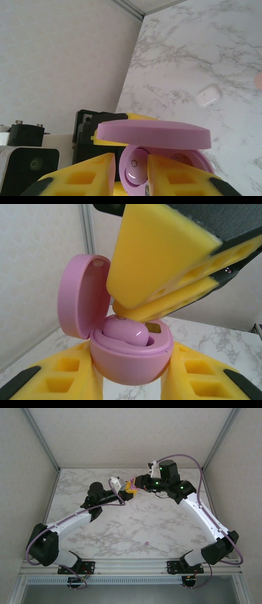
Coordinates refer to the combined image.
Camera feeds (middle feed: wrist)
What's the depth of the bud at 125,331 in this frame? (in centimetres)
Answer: 6.7 centimetres.
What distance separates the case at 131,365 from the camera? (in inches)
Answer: 2.3 inches.
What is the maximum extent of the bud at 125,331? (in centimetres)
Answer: 2.1 centimetres.
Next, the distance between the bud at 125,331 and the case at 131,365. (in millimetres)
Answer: 14 millimetres.
